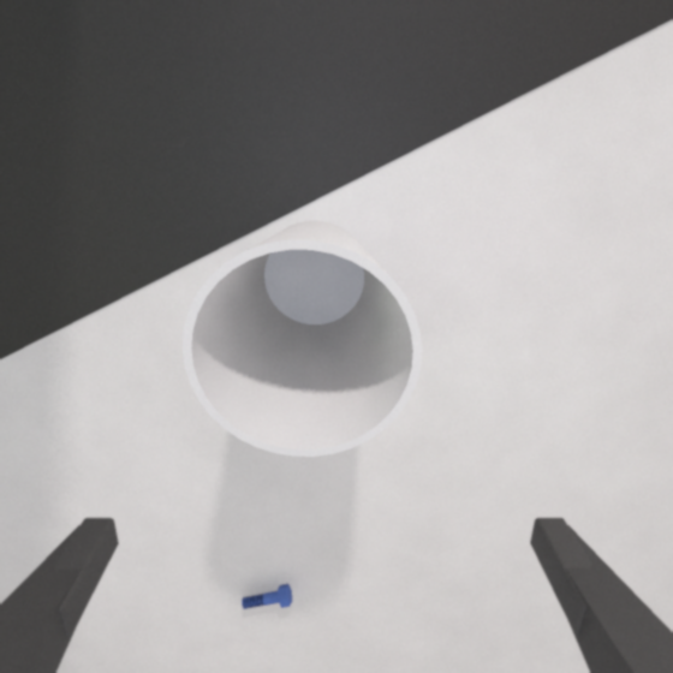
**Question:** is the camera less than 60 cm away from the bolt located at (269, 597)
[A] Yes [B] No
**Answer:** [A]

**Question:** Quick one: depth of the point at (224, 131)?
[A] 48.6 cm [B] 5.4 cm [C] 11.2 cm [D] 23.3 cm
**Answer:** [D]

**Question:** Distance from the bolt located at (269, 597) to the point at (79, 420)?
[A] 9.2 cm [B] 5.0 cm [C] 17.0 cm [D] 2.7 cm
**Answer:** [C]

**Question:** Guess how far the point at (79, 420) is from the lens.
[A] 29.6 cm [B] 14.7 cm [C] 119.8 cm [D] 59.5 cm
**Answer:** [A]

